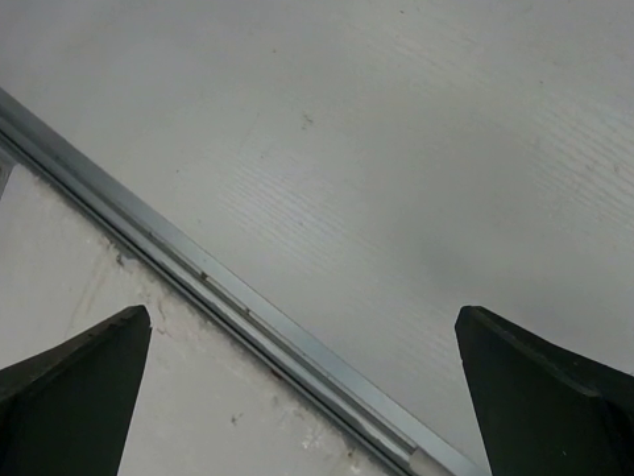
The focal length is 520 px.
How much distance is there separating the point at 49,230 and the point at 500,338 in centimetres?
40.4

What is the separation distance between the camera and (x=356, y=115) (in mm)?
323

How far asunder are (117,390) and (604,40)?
0.927 feet

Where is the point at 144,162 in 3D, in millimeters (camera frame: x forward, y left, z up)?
(389, 131, 57)

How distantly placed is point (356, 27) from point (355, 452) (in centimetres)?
26.4

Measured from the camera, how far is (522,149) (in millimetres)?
286

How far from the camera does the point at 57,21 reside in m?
0.423

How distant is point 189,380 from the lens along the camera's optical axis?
1.211ft

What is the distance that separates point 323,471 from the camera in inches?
12.89

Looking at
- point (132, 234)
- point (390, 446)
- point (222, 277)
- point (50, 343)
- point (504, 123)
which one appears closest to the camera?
point (504, 123)

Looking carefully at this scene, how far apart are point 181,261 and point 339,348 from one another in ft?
0.438

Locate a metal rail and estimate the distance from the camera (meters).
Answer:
(276, 338), 0.347 meters

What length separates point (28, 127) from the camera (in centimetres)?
43.7

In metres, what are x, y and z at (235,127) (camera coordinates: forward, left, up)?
(0.357, 0.057, 0.076)

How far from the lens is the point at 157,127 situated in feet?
1.257

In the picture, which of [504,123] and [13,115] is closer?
[504,123]

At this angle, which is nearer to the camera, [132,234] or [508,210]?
[508,210]

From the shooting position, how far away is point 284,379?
1.126 ft
